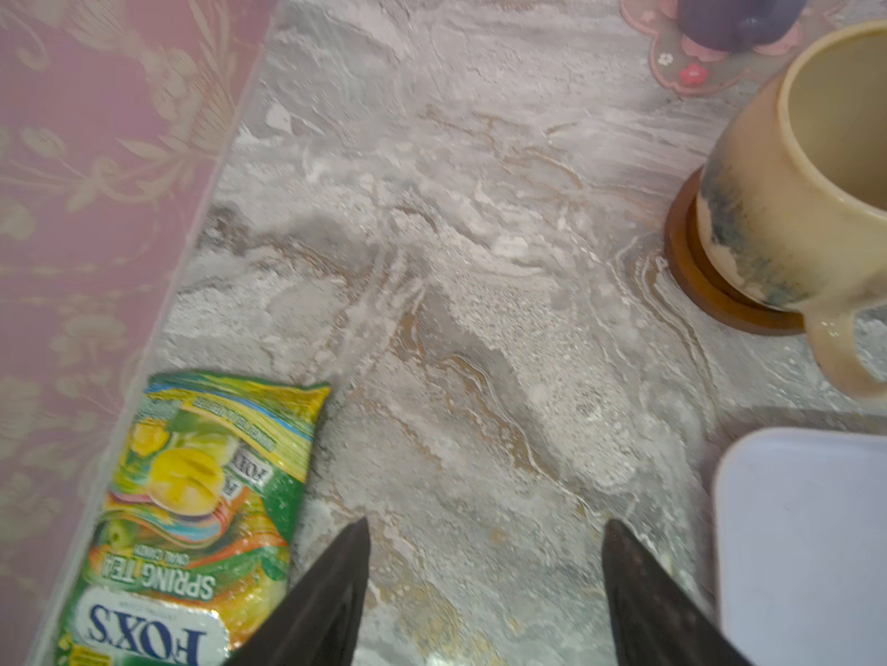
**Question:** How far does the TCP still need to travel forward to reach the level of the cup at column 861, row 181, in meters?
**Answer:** 0.133 m

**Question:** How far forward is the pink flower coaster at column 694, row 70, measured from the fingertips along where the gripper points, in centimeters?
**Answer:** 24.7 cm

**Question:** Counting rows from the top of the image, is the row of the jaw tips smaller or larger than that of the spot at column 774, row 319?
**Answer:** Larger

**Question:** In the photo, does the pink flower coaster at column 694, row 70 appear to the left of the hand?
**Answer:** No

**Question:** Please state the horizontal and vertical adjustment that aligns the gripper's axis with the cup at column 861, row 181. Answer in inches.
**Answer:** 7.4 in right, then 2.5 in up

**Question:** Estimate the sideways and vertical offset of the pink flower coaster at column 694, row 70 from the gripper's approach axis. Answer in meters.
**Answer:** 0.147 m right, then 0.120 m up

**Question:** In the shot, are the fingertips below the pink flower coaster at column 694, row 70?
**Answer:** Yes

